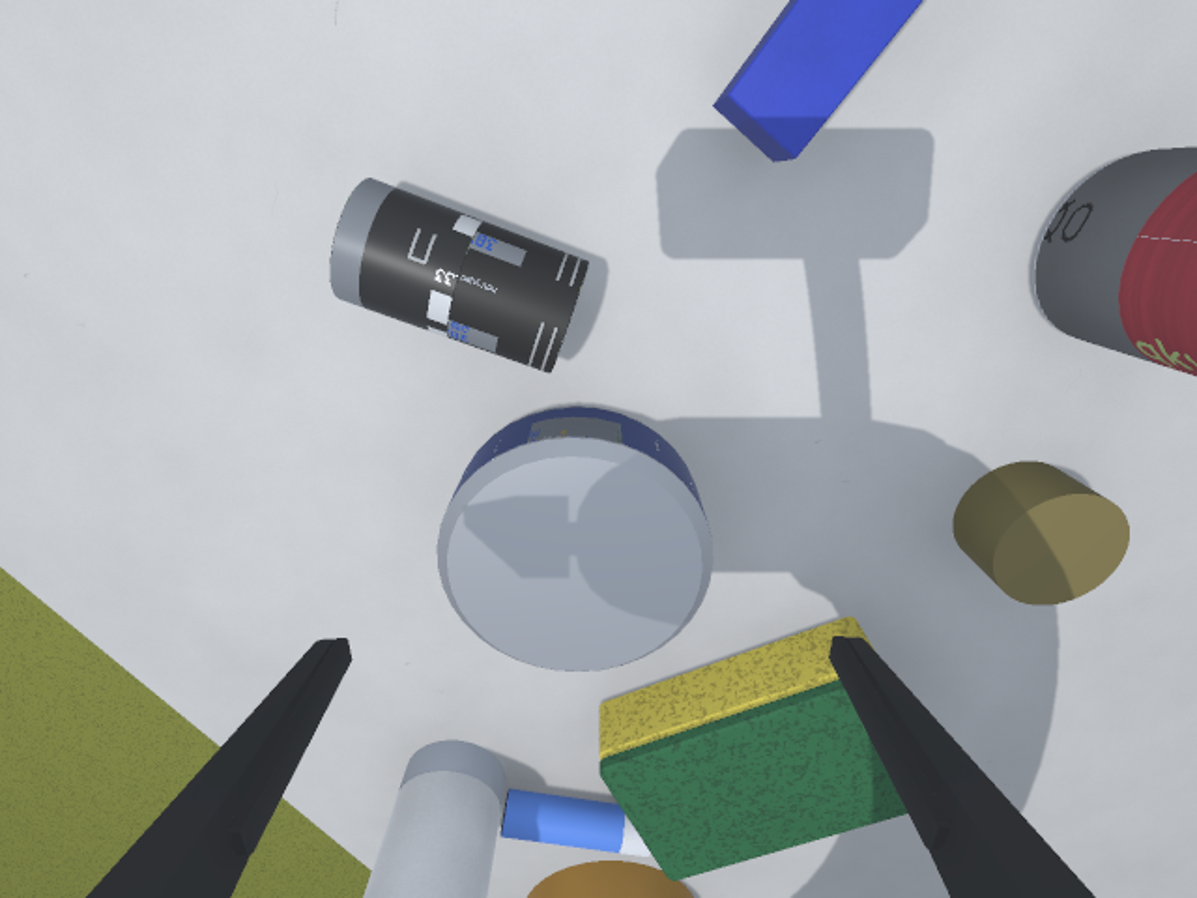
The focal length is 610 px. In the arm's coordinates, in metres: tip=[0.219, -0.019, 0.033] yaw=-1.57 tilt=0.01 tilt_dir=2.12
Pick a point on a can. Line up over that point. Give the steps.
Can: pixel (575, 541)
Going straight down, the gripper lands at: (593, 502)
Gap right in the picture ≈ -0.006 m
Gap up in the picture ≈ -0.013 m
Picture right, in the arm's axes = (cos(yaw), sin(yaw)) = (cos(-1.57), sin(-1.57)) = (0.001, -1.000)
Picture up, in the arm's axes = (-sin(yaw), cos(yaw)) = (1.000, 0.001)
Move = gap right · picture right + gap up · picture up = -0.006 · (0.001, -1.000) + (-0.013) · (1.000, 0.001) = (-0.013, 0.006) m
New position = tip + move = (0.219, -0.019) + (-0.013, 0.006) = (0.206, -0.013) m
Length of the move = √((-0.013)² + 0.006²) = 0.014 m
Lined up already (within 0.02 m)? 0.014 < 0.02, so yes
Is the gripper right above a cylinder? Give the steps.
Cylinder: pixel (1040, 532)
Going straight down, the gripper lands at: (593, 502)
Gap right in the picture ≈ 0.139 m
Gap up in the picture ≈ -0.015 m
Picture right, in the arm's axes = (cos(yaw), sin(yaw)) = (cos(-1.57), sin(-1.57)) = (0.001, -1.000)
Picture up, in the arm's axes = (-sin(yaw), cos(yaw)) = (1.000, 0.001)
Move = gap right · picture right + gap up · picture up = 0.139 · (0.001, -1.000) + (-0.015) · (1.000, 0.001) = (-0.015, -0.139) m
New position = tip + move = (0.219, -0.019) + (-0.015, -0.139) = (0.204, -0.158) m
Length of the move = √((-0.015)² + (-0.139)²) = 0.140 m
Lined up (within 0.02 m)? 0.140 ≥ 0.02, so no
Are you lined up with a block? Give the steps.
Block: pixel (807, 70)
Going straight down, the gripper lands at: (593, 502)
Gap right in the picture ≈ 0.049 m
Gap up in the picture ≈ 0.109 m
Picture right, in the arm's axes = (cos(yaw), sin(yaw)) = (cos(-1.57), sin(-1.57)) = (0.001, -1.000)
Picture up, in the arm's axes = (-sin(yaw), cos(yaw)) = (1.000, 0.001)
Move = gap right · picture right + gap up · picture up = 0.049 · (0.001, -1.000) + 0.109 · (1.000, 0.001) = (0.109, -0.049) m
New position = tip + move = (0.219, -0.019) + (0.109, -0.049) = (0.328, -0.068) m
Length of the move = √(0.109² + (-0.049)²) = 0.120 m
Lined up (within 0.02 m)? 0.120 ≥ 0.02, so no
